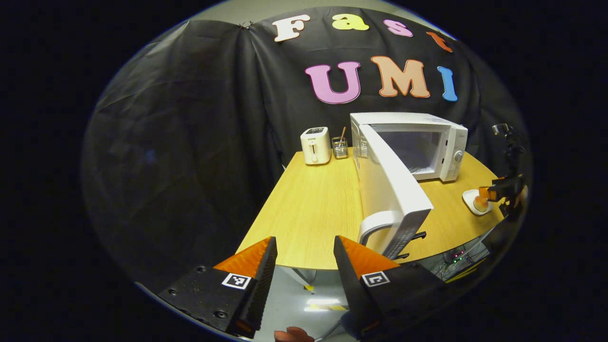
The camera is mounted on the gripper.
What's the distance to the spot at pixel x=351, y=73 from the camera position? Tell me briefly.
Estimated at 654 millimeters.

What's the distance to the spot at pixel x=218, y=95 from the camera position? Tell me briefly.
Estimated at 504 millimeters.

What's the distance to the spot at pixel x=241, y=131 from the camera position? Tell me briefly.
Estimated at 686 millimeters.

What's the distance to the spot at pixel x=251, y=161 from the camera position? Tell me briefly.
Estimated at 812 millimeters.

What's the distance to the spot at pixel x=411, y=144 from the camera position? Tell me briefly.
Estimated at 506 millimeters.

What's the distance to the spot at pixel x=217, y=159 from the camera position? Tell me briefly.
Estimated at 534 millimeters.

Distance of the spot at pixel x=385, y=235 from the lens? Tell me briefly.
Looks like 145 millimeters.

